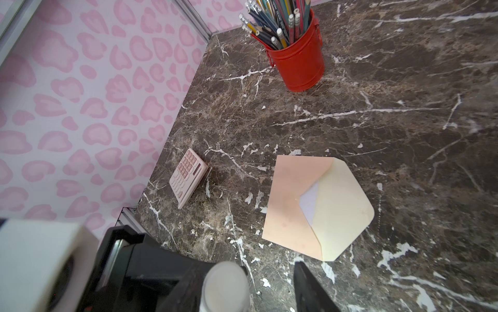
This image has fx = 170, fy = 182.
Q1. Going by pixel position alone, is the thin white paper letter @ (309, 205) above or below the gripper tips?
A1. In the photo, the thin white paper letter @ (309, 205) is above the gripper tips.

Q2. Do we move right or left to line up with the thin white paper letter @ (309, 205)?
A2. Right, I think.

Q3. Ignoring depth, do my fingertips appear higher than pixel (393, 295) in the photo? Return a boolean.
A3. True.

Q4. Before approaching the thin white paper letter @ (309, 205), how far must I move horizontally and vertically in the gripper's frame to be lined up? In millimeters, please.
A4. Go 112 mm right and 124 mm down.

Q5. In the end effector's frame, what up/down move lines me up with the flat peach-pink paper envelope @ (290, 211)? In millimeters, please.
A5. Move the gripper 144 mm down.

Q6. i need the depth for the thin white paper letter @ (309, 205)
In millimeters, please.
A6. 309 mm from the camera.

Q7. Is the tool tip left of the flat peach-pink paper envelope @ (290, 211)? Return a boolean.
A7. true

